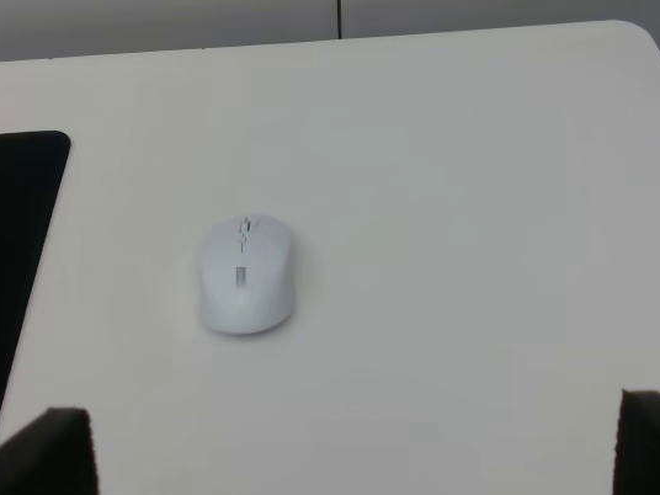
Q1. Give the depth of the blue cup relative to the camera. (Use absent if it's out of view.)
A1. absent

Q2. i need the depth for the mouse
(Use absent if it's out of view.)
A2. about 46.5 cm

